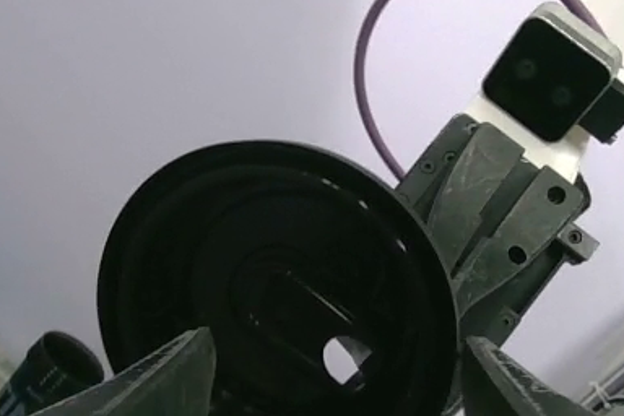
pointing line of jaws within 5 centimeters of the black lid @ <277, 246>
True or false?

True.

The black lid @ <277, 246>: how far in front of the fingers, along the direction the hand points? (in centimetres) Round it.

About 2 centimeters.

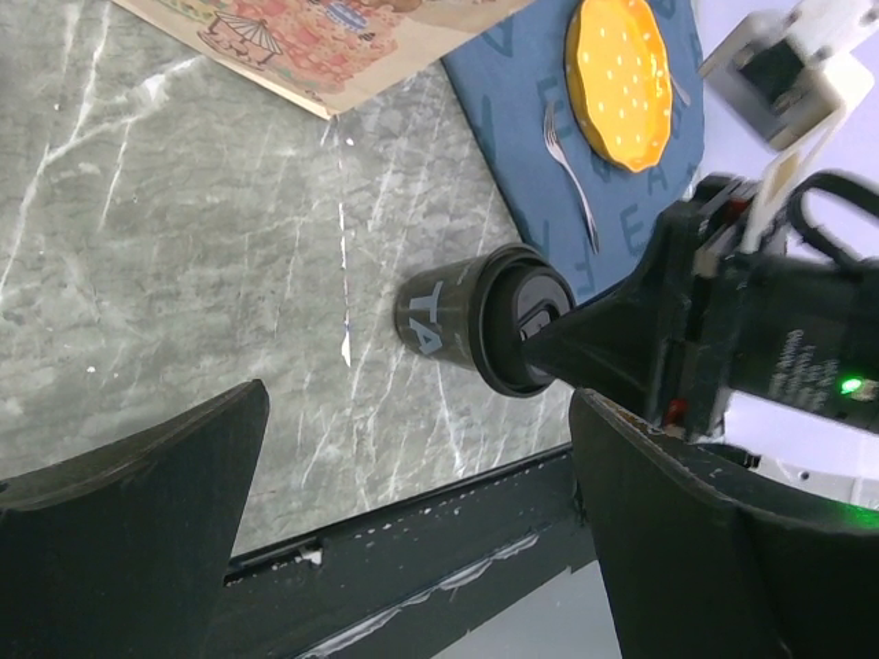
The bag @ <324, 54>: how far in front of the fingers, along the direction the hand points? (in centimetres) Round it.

About 20 centimeters.

